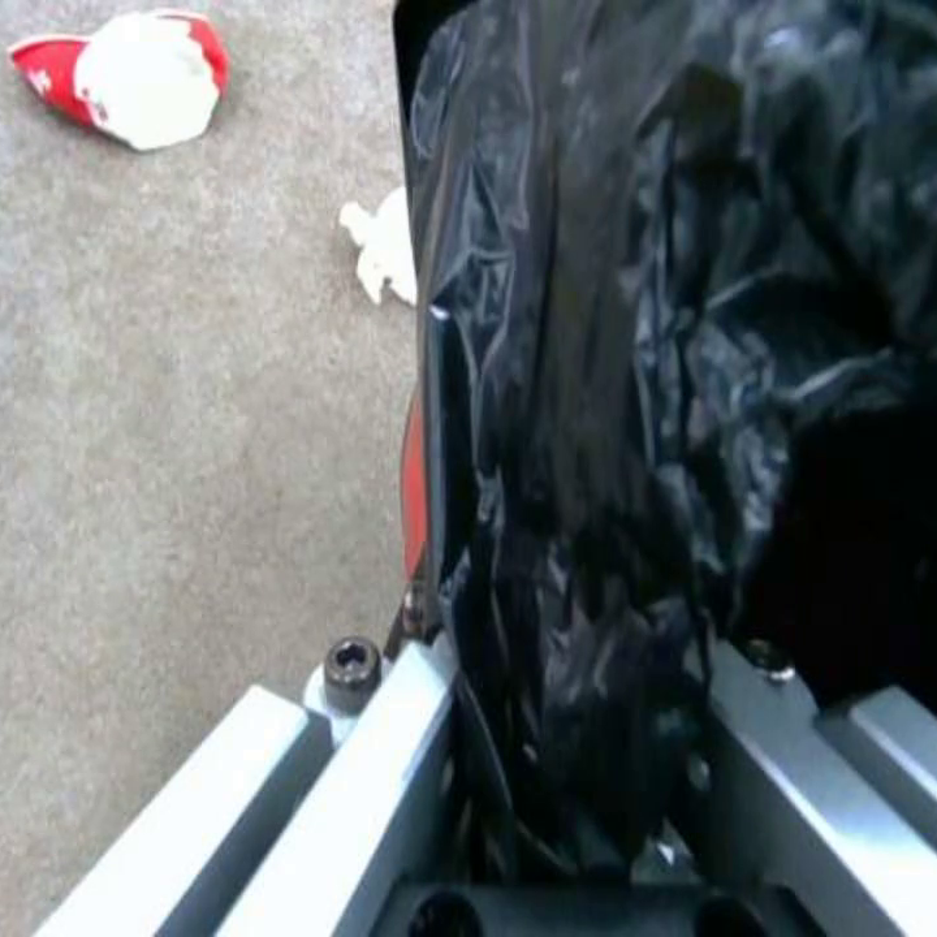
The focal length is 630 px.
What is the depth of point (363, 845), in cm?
6.5
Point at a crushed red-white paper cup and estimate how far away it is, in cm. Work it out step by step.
Location: (141, 80)
Edge pixels: (48, 104), (226, 60)
Apparent span = sqrt((226 - 48)^2 + (104 - 60)^2) = 183 px
Actual span ≈ 14.3 cm
Distance from the camera = focal length * actual span / apparent span = 630 * 14.3 / 183 = 49.2 cm
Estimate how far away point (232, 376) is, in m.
0.459
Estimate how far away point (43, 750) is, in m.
0.335
